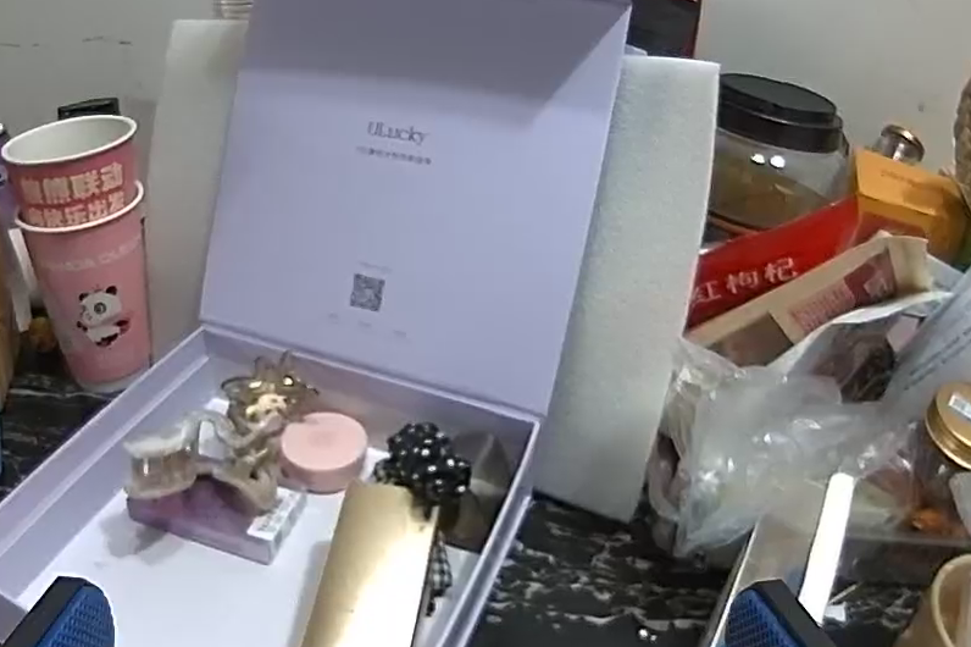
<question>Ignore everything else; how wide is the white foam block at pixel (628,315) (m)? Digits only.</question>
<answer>0.056</answer>
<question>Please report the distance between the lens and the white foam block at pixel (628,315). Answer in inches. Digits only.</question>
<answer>14.6</answer>
